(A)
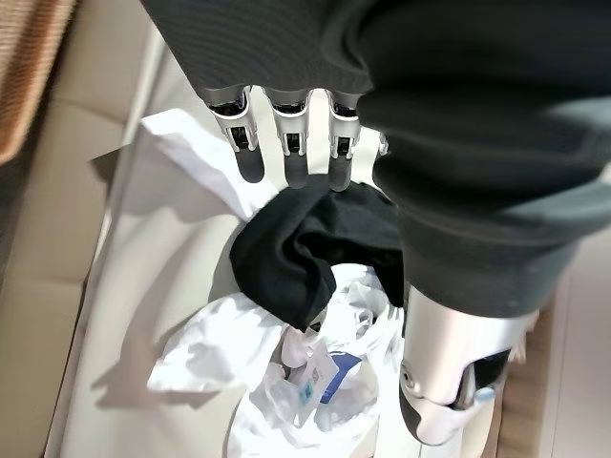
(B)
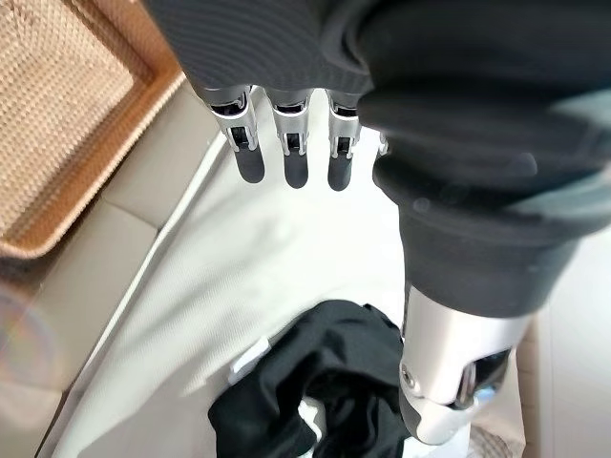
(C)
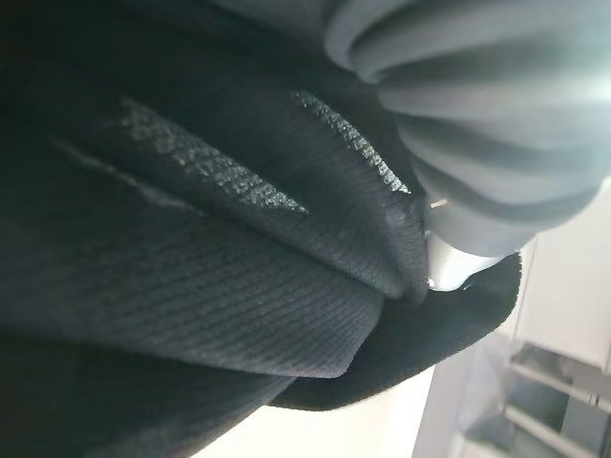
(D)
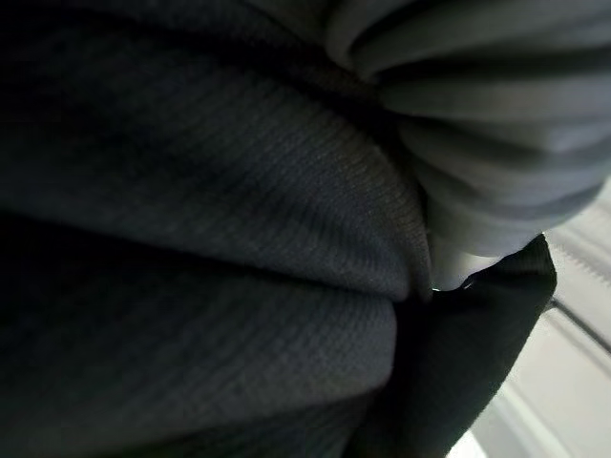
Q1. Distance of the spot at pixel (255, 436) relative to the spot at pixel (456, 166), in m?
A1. 0.076

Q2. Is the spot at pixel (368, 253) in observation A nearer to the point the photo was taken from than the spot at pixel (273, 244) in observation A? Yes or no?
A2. No

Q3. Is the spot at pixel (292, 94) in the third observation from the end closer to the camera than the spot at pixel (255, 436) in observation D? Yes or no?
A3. No

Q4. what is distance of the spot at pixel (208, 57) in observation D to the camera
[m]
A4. 0.062

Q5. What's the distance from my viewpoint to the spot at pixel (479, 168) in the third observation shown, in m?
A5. 0.067

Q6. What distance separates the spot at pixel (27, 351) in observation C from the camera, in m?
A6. 0.037

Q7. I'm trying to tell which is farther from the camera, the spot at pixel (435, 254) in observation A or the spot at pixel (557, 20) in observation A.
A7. spot at pixel (435, 254) in observation A

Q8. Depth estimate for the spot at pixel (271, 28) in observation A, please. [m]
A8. 0.062

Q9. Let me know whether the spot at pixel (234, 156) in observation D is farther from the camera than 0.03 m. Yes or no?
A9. Yes

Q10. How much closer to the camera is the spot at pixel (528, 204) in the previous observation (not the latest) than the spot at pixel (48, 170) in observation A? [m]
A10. 0.302

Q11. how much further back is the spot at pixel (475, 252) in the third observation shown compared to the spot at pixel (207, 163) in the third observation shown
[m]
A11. 0.025

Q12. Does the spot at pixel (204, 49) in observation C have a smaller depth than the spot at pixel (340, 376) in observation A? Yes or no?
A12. Yes

